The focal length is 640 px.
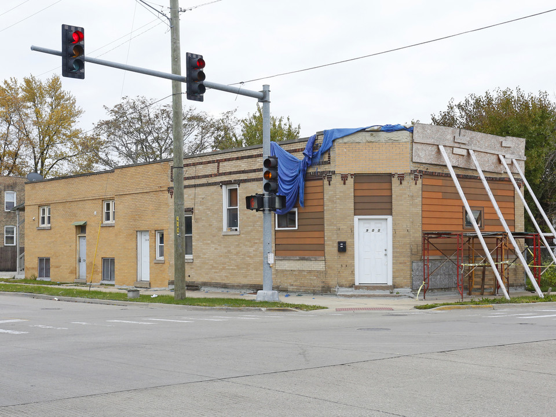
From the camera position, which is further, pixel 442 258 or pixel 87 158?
pixel 87 158

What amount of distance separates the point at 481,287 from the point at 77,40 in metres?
15.6

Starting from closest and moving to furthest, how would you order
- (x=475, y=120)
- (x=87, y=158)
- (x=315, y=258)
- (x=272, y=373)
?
1. (x=272, y=373)
2. (x=315, y=258)
3. (x=475, y=120)
4. (x=87, y=158)

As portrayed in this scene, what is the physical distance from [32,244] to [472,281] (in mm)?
23718

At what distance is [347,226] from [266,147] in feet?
14.3

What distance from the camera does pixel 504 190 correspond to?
81.6 feet

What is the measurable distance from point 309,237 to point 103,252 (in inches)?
486

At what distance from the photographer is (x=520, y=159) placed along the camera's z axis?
83.8ft

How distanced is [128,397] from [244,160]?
18.1 m

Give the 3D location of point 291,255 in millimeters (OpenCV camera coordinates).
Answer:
(491, 1702, 23090)

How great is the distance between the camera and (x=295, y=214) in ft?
76.2

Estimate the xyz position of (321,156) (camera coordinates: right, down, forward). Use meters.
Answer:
(1.52, -1.81, 22.30)

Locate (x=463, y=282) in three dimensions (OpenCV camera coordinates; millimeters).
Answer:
(6633, 2639, 22820)

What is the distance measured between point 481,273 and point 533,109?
19.0 meters

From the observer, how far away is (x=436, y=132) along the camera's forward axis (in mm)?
22441

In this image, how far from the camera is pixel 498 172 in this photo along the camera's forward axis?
24643 millimetres

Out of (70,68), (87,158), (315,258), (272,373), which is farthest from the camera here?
(87,158)

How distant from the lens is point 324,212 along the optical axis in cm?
2214

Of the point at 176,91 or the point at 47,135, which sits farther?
the point at 47,135

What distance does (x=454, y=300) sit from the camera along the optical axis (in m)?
20.9

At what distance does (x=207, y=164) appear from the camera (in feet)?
85.6

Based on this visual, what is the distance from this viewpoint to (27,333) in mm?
13260
